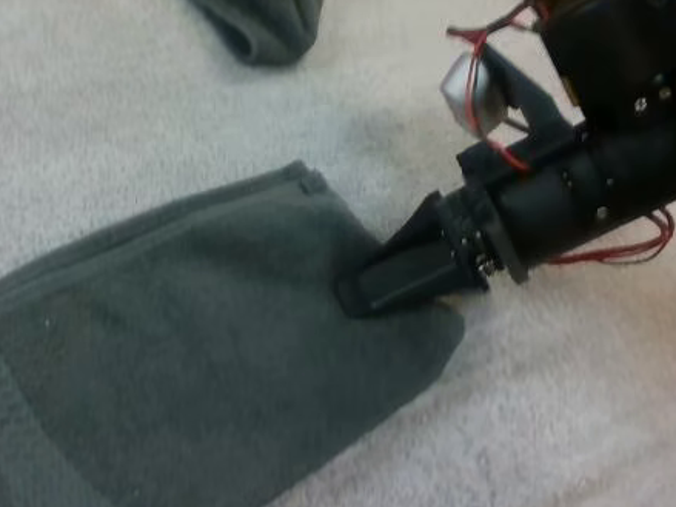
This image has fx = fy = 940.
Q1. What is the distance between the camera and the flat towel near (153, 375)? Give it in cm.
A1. 36.8 cm

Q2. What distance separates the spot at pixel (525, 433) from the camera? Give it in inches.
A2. 17.3 in

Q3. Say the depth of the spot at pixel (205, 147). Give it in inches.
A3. 17.6 in

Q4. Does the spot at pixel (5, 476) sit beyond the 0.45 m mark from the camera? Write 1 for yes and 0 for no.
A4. 0

